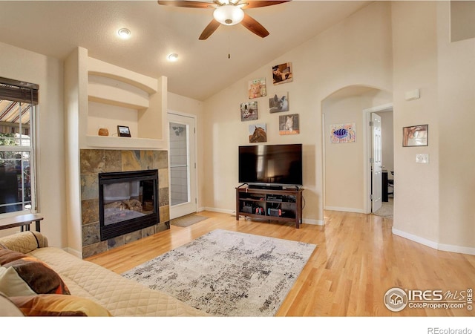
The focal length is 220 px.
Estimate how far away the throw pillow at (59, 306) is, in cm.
76.7
